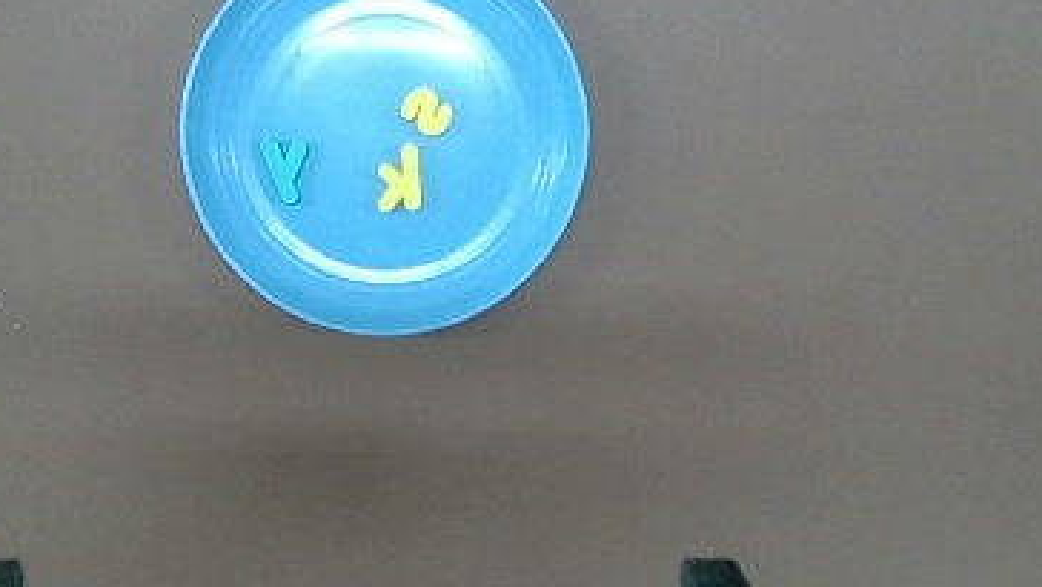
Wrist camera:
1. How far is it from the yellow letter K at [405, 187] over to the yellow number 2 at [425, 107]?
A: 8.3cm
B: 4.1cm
B
